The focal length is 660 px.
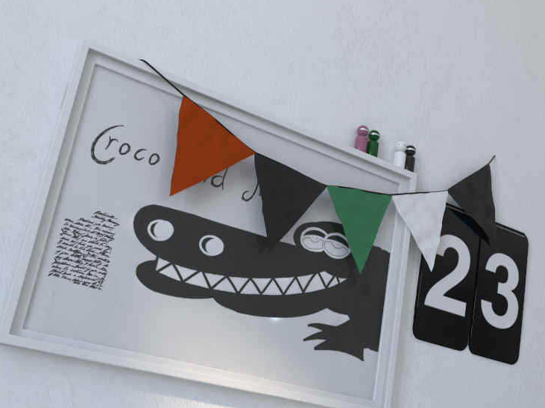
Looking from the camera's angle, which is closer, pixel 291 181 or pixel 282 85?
pixel 291 181

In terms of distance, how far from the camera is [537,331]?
4.90 ft

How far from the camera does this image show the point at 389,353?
1.25 meters

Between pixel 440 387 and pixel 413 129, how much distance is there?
543 millimetres

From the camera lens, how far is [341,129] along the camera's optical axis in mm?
1329

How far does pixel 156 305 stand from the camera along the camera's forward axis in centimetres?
104

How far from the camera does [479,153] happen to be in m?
1.51

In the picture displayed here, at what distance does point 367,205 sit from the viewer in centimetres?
128

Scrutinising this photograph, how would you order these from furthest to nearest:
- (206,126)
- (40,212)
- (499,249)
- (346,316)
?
1. (499,249)
2. (346,316)
3. (206,126)
4. (40,212)

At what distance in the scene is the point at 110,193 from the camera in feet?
3.43

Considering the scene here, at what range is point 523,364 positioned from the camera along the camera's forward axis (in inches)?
57.2

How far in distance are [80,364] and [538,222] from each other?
1106mm

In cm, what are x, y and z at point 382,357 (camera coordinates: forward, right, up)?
(124, 21, -29)

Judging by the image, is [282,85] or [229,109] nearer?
[229,109]

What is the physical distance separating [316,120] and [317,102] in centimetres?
4

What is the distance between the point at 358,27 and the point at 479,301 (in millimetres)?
639

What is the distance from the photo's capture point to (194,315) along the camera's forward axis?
1073 mm

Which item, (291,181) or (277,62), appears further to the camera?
(277,62)

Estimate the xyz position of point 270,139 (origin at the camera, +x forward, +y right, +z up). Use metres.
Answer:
(1.21, 0.00, 0.12)

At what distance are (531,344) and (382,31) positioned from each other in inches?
30.4

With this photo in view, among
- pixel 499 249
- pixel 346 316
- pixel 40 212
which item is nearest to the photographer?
pixel 40 212

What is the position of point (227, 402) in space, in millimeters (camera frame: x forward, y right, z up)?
(1095, -75, -333)

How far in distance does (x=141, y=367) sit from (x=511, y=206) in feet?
3.12
